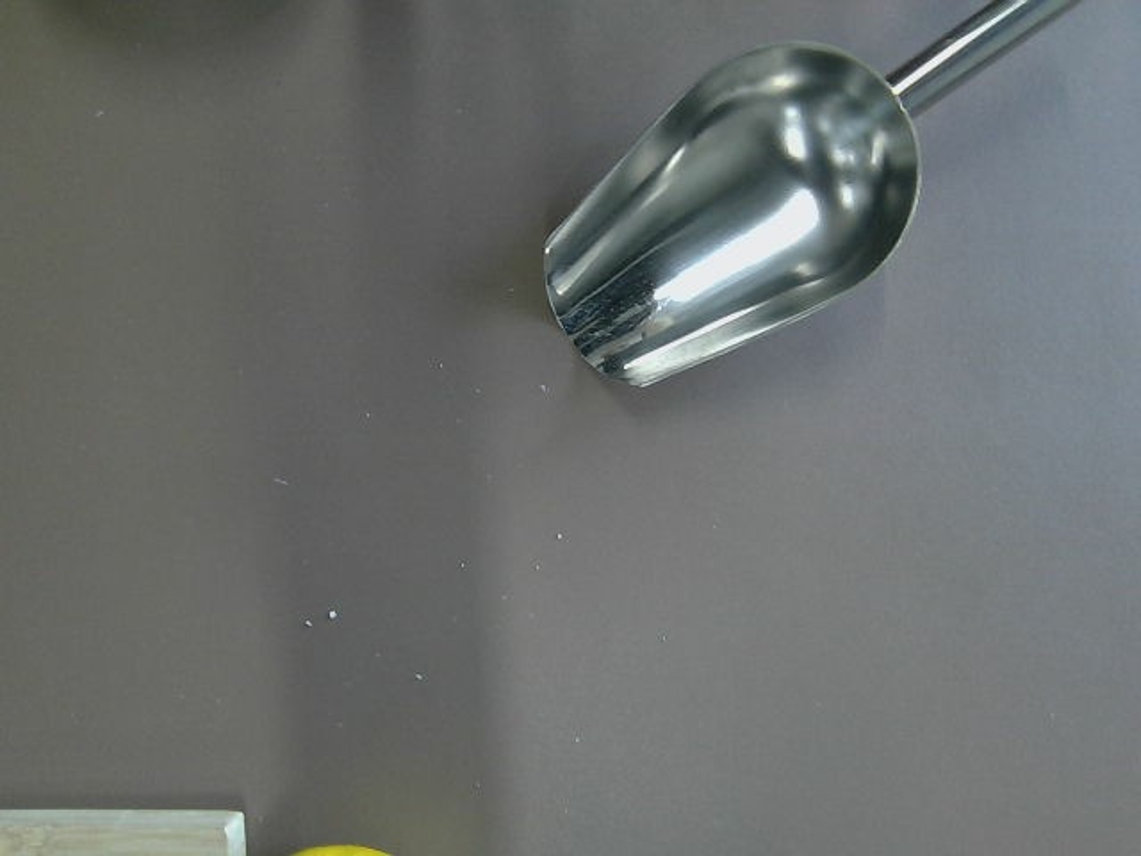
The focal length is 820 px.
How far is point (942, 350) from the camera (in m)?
0.339
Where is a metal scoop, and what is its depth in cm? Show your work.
Position in the image: (747, 205)
Edge pixels: (725, 62), (892, 250)
Size in pixels = sqrt((892 - 725)**2 + (250 - 62)**2) = 251 px
Physical size ~ 9.2 cm
Distance from the camera = focal length * physical size / size in pixels = 820 * 9.2 / 251 = 30.1 cm
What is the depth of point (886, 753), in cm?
34.3
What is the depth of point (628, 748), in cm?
34.6
